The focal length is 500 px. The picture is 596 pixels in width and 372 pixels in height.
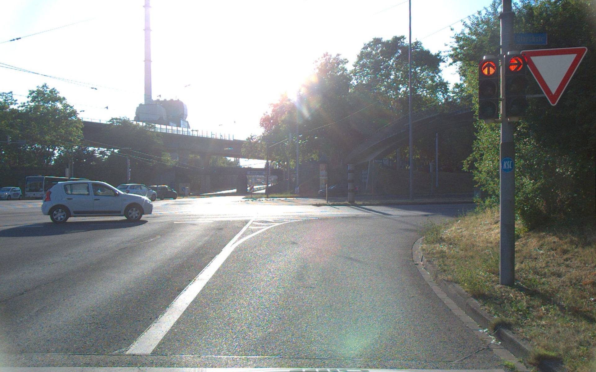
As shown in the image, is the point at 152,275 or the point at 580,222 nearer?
the point at 152,275

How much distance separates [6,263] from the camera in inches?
375

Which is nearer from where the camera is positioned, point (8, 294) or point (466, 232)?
point (8, 294)

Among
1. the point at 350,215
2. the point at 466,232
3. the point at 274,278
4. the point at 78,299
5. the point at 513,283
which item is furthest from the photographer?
the point at 350,215

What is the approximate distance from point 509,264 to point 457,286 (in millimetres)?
1889

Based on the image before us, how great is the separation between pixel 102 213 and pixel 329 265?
12.6 metres

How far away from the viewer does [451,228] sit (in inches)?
575

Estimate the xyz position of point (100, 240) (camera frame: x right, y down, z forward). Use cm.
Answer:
(-533, 144, 1323)

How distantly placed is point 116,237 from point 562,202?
37.3 feet

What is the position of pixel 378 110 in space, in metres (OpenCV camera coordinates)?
(11.10, -10.19, 73.94)

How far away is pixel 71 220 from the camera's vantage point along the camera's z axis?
2034 centimetres

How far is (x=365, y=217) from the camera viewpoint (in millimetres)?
21900

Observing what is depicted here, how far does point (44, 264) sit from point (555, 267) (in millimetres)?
8938

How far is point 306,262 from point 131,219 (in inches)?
517

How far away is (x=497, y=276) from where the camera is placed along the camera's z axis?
750 cm

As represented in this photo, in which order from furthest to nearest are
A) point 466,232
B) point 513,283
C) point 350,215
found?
point 350,215 > point 466,232 > point 513,283

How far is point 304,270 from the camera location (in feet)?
29.1

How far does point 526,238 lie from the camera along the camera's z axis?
10099 mm

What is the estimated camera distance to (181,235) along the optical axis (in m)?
14.8

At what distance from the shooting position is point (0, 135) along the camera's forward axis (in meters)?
69.8

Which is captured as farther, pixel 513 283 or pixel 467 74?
pixel 467 74

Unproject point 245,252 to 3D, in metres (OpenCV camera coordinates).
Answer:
(-1.26, 1.45, 10.89)

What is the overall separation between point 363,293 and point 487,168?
9.90 meters
